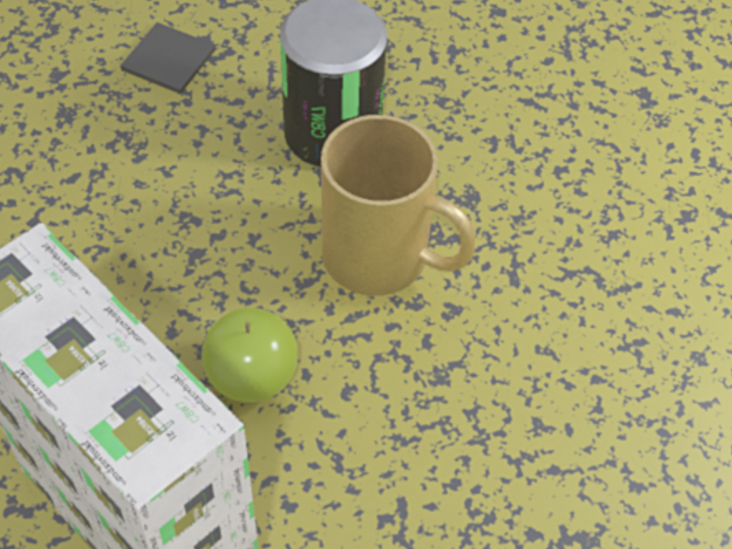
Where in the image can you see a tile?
[168, 58]

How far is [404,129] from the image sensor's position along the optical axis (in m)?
0.817

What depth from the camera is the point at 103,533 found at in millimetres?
668

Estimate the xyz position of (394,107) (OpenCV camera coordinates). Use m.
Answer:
(0.022, -0.129, 0.958)

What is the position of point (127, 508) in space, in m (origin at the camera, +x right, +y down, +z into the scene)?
(-0.109, 0.107, 0.564)

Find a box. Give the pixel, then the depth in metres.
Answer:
(111, 430), 0.567 metres

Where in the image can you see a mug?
[383, 231]

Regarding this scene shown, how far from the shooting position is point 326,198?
2.639ft

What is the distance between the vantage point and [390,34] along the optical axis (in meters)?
1.003

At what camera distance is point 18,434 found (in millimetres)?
692

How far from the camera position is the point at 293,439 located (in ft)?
2.610

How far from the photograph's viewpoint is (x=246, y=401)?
0.789 metres

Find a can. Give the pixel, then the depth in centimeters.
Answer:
(330, 70), 83.2 centimeters

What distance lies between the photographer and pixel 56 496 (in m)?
0.724
